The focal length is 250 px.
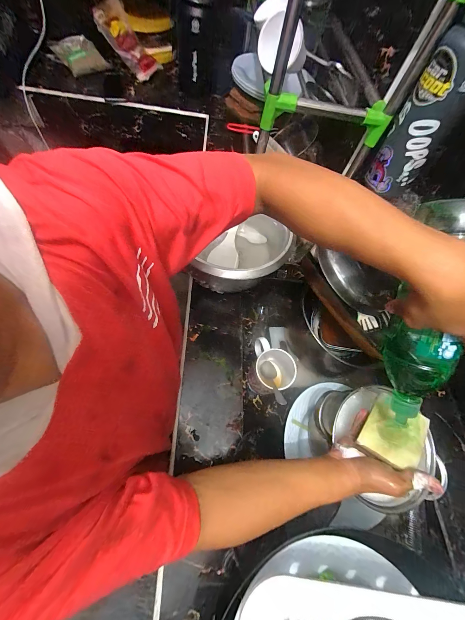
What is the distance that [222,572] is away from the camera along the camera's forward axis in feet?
1.19

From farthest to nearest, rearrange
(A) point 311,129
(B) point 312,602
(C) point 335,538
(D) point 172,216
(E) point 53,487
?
(A) point 311,129
(C) point 335,538
(B) point 312,602
(D) point 172,216
(E) point 53,487

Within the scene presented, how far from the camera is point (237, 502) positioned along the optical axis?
29.9 cm

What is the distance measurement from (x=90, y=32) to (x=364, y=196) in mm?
1279

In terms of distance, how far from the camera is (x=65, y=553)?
7.19 inches

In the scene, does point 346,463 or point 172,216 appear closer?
point 172,216

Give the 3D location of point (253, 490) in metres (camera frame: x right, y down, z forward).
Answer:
(0.026, 0.221, 0.309)

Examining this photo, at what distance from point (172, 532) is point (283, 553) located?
164mm

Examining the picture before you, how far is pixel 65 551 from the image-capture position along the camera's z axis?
0.18 metres

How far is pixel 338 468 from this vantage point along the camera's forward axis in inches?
13.80

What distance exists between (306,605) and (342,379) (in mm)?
381

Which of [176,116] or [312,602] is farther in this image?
[176,116]

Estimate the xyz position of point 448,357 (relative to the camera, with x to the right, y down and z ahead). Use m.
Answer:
(0.236, 0.052, 0.276)

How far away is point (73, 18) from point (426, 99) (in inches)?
47.20

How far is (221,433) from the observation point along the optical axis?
1.464 ft

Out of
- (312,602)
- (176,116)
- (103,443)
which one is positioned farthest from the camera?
(176,116)

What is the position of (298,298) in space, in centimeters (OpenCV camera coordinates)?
(17.2, -3.0, 65.3)

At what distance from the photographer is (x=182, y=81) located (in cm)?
102.0

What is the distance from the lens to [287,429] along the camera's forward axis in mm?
491

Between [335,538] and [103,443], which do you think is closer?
[103,443]

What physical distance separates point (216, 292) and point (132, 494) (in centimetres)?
38.9

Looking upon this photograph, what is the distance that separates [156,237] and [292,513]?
0.37 metres

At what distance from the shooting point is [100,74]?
3.142 feet
